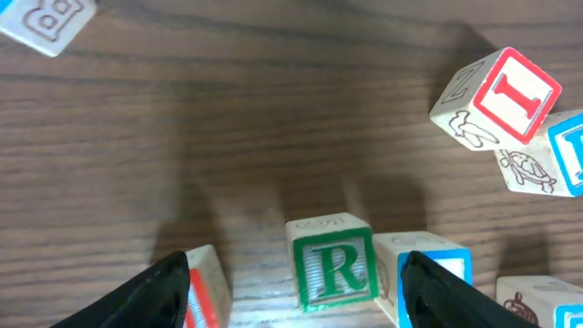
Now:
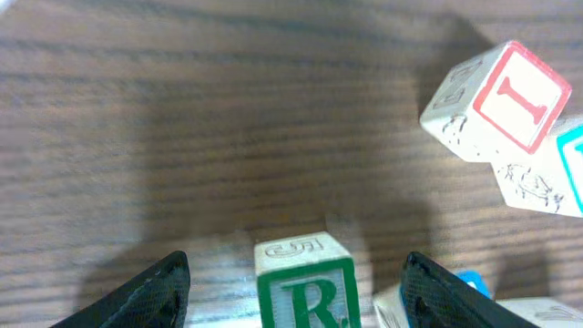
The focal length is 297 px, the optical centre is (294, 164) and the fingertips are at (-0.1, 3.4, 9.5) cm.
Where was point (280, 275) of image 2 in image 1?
[310, 241]
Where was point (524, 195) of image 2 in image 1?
[523, 180]
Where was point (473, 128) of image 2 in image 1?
[475, 121]
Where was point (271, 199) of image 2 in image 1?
[298, 184]
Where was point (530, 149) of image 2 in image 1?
[525, 140]
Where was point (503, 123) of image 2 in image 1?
[501, 116]
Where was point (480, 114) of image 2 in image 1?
[481, 109]
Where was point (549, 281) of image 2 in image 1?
[549, 261]
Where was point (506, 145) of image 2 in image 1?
[504, 136]
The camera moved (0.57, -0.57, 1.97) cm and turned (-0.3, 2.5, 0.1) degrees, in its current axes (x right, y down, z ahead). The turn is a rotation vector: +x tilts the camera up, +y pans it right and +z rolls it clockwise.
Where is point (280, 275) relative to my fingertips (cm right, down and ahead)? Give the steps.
Same point in image 1: (310, 241)
Lens distortion: small
Without the rotation = (310, 241) rotated by (0.3, -2.5, -0.1) degrees = (297, 239)
Shift in y = 239 - 275 = -36 px
Pixels from centre = 239 - 164 = 75 px
Depth = (focal length * move down - pixels from centre * move ahead) / shift = (297 * (-0.57) - 75 * 1.97) / (-36) = (-169.29 - 147.75) / (-36) = -317.04 / (-36) = 8.8 cm
Right of the camera = (x - centre x) * depth / focal length = (280 - 294) * 8.8 / 297 = -0.4 cm
Down from the camera = (y - centre y) * depth / focal length = (275 - 164) * 8.8 / 297 = 3.3 cm
From the fingertips = (right, down, depth) - fingertips = (-0.4, 3.3, 8.8) - (-0.1, 3.4, 9.5) = (-0.3, -0.1, -0.7) cm
Between the fingers? yes
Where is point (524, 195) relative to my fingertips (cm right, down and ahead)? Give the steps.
Same point in image 1: (523, 180)
Lens distortion: small
Without the rotation = (523, 180) rotated by (0.3, -2.5, -0.1) degrees = (503, 178)
Shift in x = 503 - 524 = -21 px
Pixels from centre = 503 - 294 = 209 px
Depth = (focal length * move right - pixels from centre * move ahead) / shift = (297 * 0.57 - 209 * 1.97) / (-21) = (169.29 - 411.73) / (-21) = -242.44 / (-21) = 11.5 cm
Right of the camera = (x - centre x) * depth / focal length = (524 - 294) * 11.5 / 297 = 8.9 cm
Down from the camera = (y - centre y) * depth / focal length = (195 - 164) * 11.5 / 297 = 1.2 cm
From the fingertips = (right, down, depth) - fingertips = (8.9, 1.2, 11.5) - (-0.1, 3.4, 9.5) = (9.0, -2.2, 2.0) cm
Between the fingers? no
